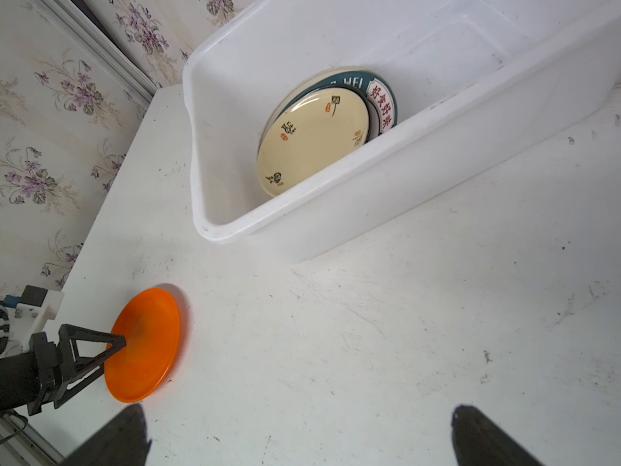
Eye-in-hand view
In this picture, the cream plate near (320, 129) is left of the gripper or right?

Right

How far ahead of the fingertips is the cream plate near (320, 129), measured along the gripper's pointing direction? (Unit: mm) Write numbers in words.

Three hundred sixty-two millimetres

Check the wrist cam and decide if the hand goes up or down to aim at the cream plate near (320, 129).

Up

